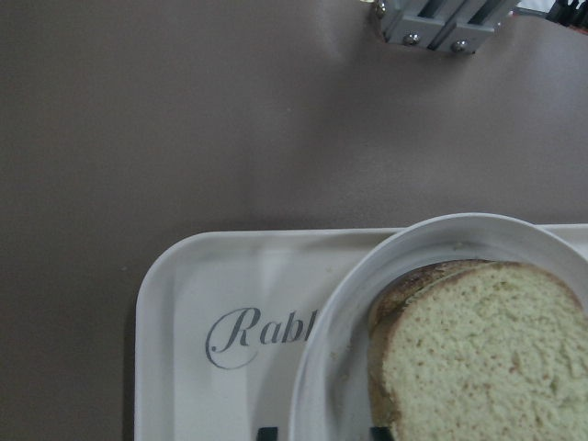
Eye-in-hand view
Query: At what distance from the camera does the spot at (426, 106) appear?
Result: 0.266 metres
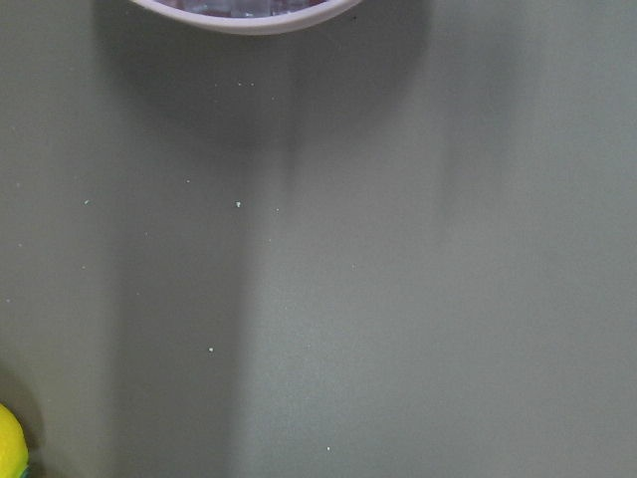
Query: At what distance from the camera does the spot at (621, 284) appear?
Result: 0.296 metres
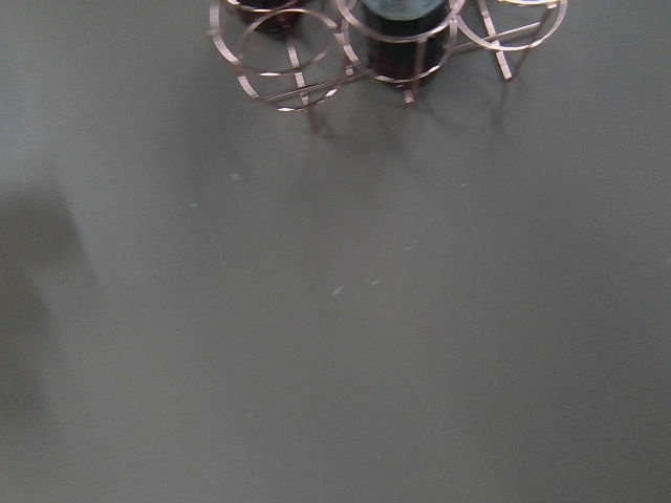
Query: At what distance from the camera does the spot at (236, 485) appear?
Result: 0.393 metres
